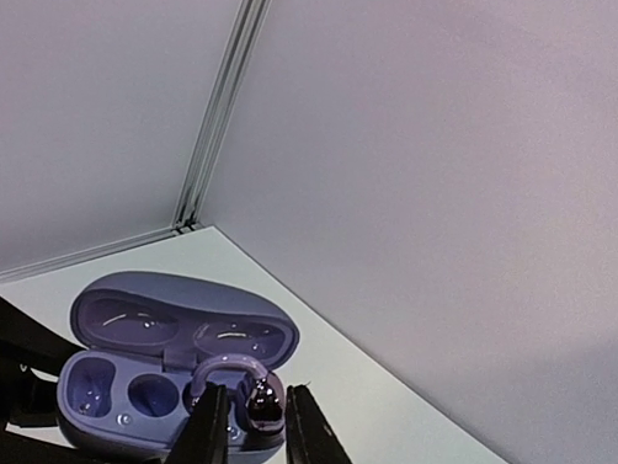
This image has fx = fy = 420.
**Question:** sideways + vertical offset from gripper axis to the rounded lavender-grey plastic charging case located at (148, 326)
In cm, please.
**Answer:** left 2.9 and up 0.8

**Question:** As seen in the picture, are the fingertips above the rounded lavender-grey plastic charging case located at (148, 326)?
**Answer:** no

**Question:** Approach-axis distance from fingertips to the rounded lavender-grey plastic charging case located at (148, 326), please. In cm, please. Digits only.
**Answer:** 1.9

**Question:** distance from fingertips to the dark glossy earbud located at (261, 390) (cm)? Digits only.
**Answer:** 0.6

